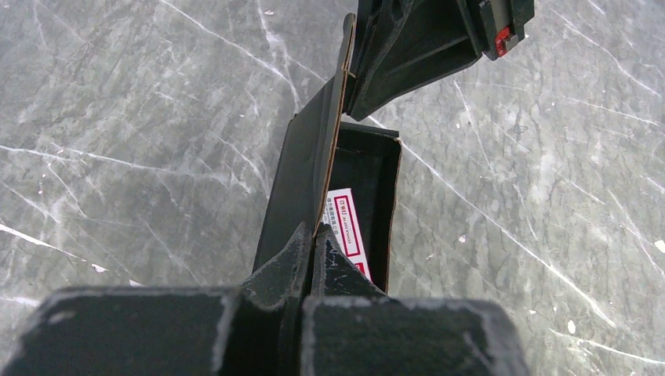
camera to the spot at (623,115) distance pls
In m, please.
0.30 metres from the camera.

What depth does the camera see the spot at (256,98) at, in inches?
Close to 11 inches.

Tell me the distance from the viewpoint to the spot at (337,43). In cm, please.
I'd estimate 31 centimetres.

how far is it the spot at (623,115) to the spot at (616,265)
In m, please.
0.14 metres or so.

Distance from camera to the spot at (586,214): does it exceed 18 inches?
nope

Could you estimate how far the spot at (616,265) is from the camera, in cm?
About 26 centimetres.

